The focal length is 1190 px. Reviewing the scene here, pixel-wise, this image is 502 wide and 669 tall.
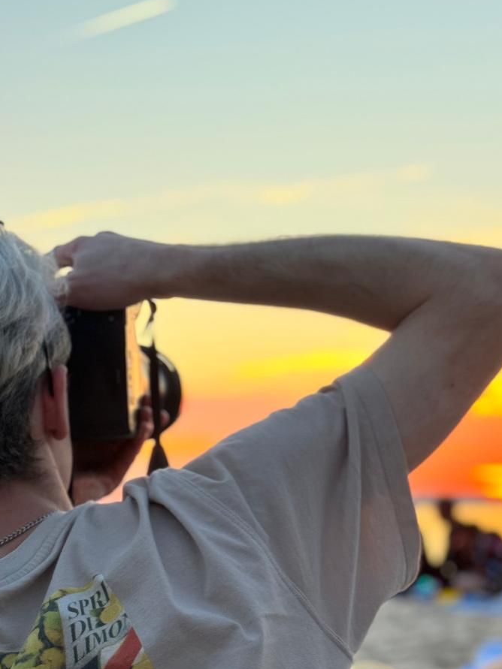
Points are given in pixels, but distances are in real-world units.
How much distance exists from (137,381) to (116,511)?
1.65 ft

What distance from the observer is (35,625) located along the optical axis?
1.33 meters

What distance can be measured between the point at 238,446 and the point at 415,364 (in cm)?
27

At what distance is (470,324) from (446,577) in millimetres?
9260

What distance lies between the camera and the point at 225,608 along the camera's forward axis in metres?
1.33

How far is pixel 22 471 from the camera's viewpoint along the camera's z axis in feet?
4.99

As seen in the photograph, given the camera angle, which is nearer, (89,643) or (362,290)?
(89,643)

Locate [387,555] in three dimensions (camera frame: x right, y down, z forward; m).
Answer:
(0.17, 0.27, 1.48)

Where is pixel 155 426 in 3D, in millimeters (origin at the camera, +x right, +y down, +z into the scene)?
(-163, 158, 2042)

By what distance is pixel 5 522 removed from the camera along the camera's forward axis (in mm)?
1495

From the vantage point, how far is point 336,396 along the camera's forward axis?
150 centimetres

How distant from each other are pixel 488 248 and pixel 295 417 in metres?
0.40

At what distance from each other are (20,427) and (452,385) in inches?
22.1

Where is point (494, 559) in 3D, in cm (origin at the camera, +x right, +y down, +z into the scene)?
(213, 197, 1051)

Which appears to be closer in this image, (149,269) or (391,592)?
(391,592)

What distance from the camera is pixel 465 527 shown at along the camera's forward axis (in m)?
10.8

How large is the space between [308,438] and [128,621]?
314mm

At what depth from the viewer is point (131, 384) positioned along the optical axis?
6.14 feet

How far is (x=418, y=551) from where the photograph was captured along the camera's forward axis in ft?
4.87

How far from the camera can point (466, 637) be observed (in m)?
7.45

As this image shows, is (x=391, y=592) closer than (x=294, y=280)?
Yes
